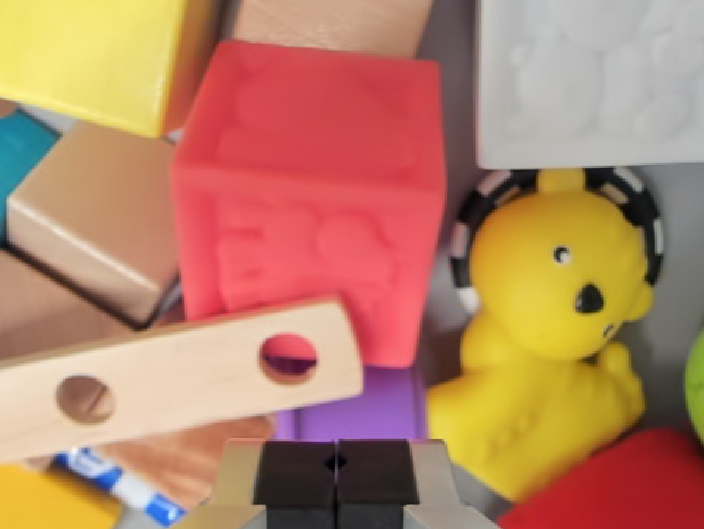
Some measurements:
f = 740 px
The depth of the point at [594, 426] is eight inches.
The point at [484, 171] lies at a distance from the point at [594, 426] of about three inches.
Of the point at [272, 466] and the point at [506, 520], the shallower in depth is the point at [272, 466].
